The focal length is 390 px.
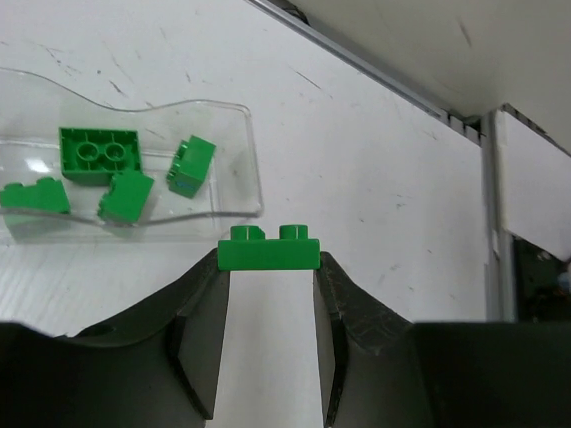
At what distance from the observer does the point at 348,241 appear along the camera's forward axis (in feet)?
1.166

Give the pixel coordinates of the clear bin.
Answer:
(245, 167)

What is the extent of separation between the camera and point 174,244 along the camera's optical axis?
0.918 ft

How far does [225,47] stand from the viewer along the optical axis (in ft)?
1.192

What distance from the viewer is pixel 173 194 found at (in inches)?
11.47

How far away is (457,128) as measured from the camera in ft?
1.726

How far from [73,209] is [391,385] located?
0.843 ft

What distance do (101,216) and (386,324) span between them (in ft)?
0.689

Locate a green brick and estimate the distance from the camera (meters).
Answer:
(270, 251), 0.122 meters

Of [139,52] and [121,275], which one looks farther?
[139,52]

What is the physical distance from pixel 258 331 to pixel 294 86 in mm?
237

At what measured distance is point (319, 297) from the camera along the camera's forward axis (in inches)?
4.63

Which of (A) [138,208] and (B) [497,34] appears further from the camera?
(B) [497,34]

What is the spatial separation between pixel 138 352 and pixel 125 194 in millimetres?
199

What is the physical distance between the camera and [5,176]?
24.3cm

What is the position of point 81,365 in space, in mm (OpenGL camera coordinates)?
(-24, -18, -45)

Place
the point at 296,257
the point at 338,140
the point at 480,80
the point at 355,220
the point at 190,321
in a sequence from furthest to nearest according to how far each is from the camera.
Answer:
the point at 480,80, the point at 338,140, the point at 355,220, the point at 296,257, the point at 190,321

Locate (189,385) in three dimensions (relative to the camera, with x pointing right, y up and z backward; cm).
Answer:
(-2.2, -3.9, -8.8)

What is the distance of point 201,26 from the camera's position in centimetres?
35.8
